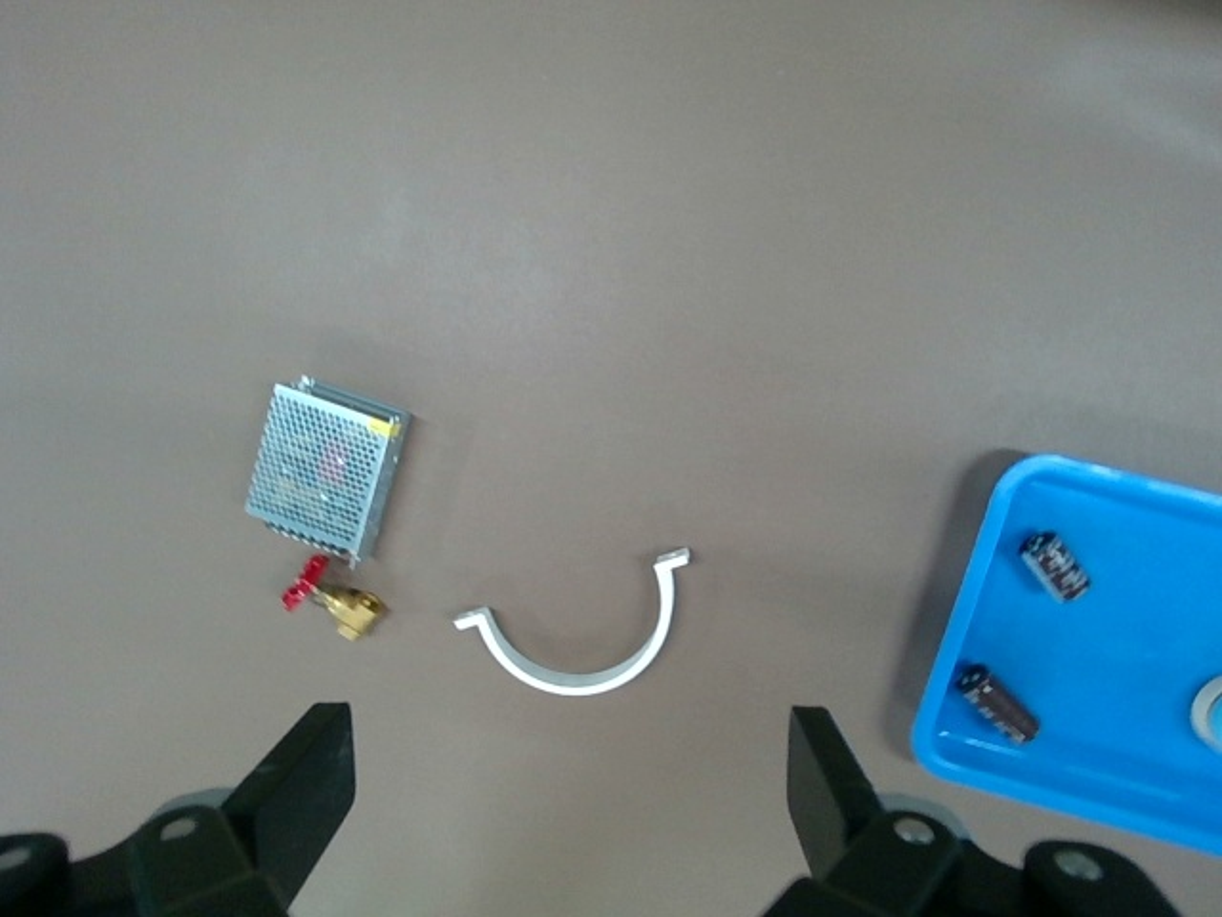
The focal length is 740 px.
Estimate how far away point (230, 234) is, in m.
0.60
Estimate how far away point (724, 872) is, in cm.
63.6
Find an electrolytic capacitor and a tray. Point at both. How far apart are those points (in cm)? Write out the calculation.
Electrolytic capacitor: pixel (978, 682), depth: about 56.0 cm
Tray: pixel (1110, 667), depth: about 57.5 cm
Offset across the image: about 11.1 cm
Depth offset = 57.5 - 56.0 = 1.5 cm
Straight-line distance = sqrt(offset across the image^2 + depth offset^2) = sqrt(11.1^2 + 1.5^2) = 11.2 cm
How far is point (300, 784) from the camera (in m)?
0.13
